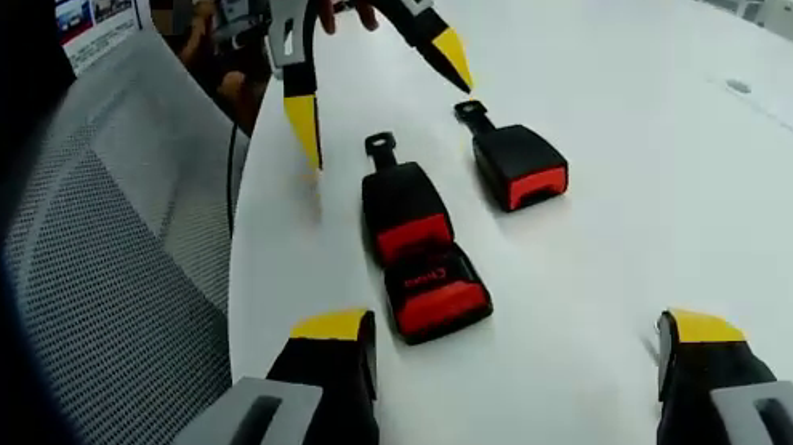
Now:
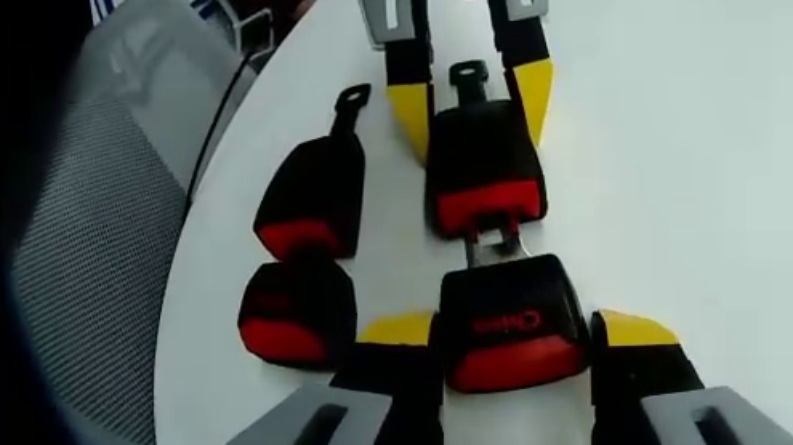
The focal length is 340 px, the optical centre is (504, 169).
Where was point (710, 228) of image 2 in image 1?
[660, 175]
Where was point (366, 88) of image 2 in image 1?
[382, 131]
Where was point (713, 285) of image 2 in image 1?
[675, 203]
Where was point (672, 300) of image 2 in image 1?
[655, 213]
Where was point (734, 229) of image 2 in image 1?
[675, 174]
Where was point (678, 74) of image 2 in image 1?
[609, 95]
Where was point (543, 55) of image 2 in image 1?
moved
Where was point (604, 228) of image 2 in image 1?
[600, 186]
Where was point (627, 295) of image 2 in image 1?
[629, 216]
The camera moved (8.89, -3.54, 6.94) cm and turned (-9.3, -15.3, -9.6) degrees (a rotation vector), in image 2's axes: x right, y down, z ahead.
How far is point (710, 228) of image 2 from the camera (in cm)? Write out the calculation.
Match in image 1: (660, 175)
Lens distortion: too large to triangulate
Depth ≈ 14.3 cm
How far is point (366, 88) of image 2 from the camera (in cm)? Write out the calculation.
Match in image 1: (382, 131)
Lens distortion: too large to triangulate
Depth ≈ 24.8 cm
